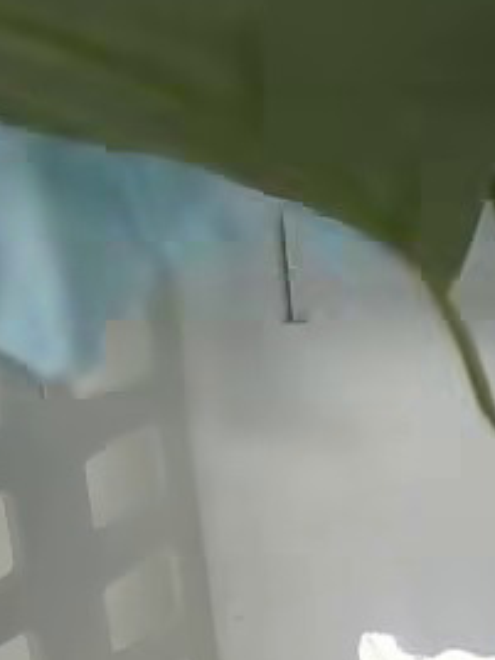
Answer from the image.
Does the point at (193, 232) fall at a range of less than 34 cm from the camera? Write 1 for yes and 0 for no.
1
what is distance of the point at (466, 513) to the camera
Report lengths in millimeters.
The point at (466, 513) sits about 184 mm away.
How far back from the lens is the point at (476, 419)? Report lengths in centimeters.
About 18.0 cm from the camera.
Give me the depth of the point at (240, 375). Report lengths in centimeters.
It's roughly 20.3 cm from the lens.
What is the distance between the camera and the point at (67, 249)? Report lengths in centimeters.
Estimated at 16.8 cm.
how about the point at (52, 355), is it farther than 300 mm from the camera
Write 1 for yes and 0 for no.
0
